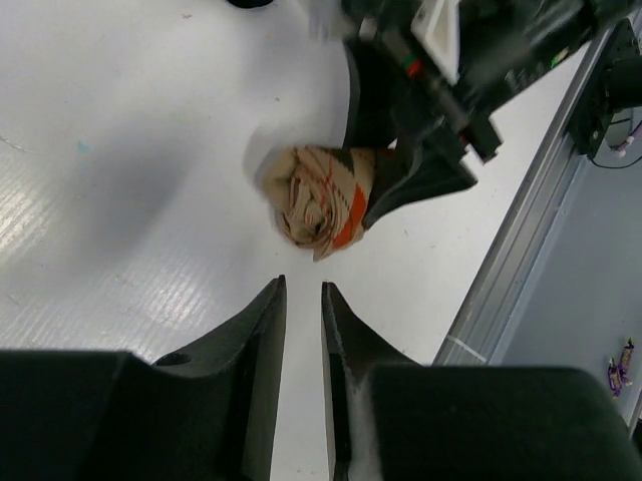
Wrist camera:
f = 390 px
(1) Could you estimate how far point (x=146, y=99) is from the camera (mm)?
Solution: 235
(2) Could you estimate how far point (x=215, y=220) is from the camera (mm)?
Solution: 265
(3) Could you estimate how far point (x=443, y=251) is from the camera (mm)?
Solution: 391
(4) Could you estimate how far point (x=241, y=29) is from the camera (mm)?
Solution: 261
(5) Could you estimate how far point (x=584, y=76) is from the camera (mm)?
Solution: 495
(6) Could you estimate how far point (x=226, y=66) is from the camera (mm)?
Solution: 259
